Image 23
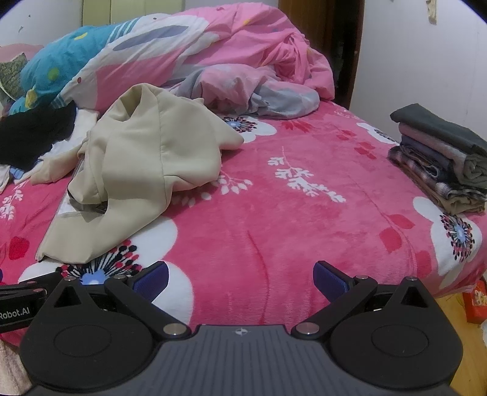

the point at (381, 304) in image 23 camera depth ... 7.3 cm
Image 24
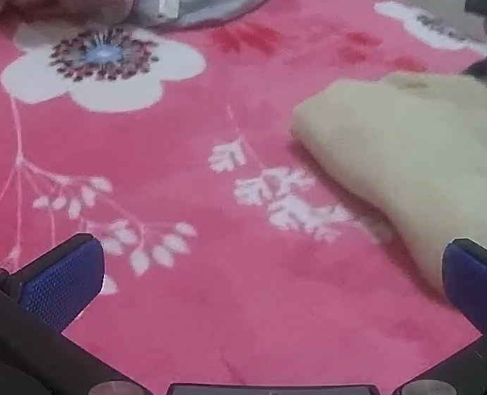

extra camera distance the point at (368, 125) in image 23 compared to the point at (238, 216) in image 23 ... 45.6 cm
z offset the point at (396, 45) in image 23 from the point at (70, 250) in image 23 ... 84.4 cm
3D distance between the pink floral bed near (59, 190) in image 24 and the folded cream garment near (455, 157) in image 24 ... 31.2 cm
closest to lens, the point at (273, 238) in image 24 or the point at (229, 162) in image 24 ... The point at (273, 238) in image 24
